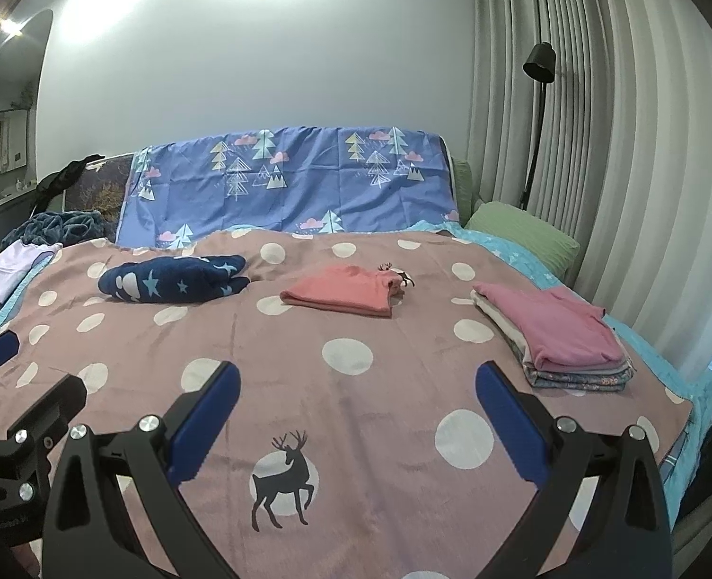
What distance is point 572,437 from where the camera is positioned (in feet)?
0.185

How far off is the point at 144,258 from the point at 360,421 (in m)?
0.816

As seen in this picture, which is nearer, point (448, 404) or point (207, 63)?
point (448, 404)

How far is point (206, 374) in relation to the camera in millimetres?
335

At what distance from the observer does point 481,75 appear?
1172mm

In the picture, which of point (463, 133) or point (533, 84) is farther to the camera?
point (463, 133)

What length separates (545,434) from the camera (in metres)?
0.062

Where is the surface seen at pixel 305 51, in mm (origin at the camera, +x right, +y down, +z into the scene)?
(-245, -1133, 1032)

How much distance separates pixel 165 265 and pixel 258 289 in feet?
0.674

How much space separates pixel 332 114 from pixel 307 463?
4.537 ft

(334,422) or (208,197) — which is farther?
(208,197)

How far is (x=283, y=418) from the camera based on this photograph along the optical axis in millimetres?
289

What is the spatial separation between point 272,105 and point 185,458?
1.426 m

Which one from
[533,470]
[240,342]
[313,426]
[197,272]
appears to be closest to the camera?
[533,470]

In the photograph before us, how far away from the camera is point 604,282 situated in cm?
76.3

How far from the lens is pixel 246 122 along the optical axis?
3.664ft

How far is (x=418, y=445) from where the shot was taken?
26.4 centimetres

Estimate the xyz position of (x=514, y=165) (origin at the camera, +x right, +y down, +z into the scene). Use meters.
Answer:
(0.751, -0.581, 1.140)

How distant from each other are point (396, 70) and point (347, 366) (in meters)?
1.467

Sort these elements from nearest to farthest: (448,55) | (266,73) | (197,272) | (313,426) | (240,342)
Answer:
1. (313,426)
2. (240,342)
3. (197,272)
4. (266,73)
5. (448,55)

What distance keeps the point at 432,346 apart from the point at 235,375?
0.332 m

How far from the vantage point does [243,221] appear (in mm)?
1053

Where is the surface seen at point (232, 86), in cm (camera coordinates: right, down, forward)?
(-58.5, -94.2, 102.6)
